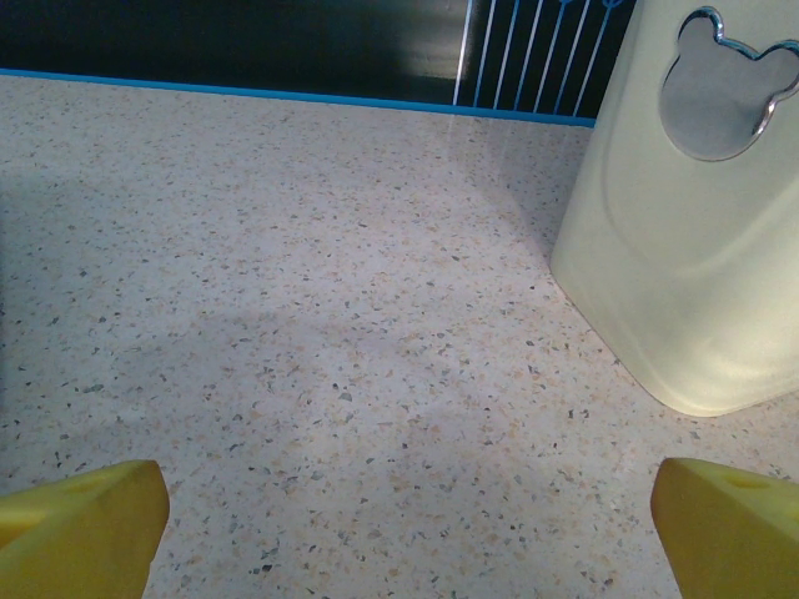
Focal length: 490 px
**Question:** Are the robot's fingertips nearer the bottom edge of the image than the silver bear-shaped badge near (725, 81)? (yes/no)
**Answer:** Yes.

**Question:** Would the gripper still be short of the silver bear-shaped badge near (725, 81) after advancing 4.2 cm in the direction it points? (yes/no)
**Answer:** Yes.

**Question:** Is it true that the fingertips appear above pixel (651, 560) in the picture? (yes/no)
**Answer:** Yes.

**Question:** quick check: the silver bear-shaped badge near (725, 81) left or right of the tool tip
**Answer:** To grasp the silver bear-shaped badge near (725, 81), the jaws have to slide right.

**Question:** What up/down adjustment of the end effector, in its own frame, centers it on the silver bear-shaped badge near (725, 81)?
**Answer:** For the arm to point straight at the silver bear-shaped badge near (725, 81), its up/down shift in the tool frame is 6.8 cm up.

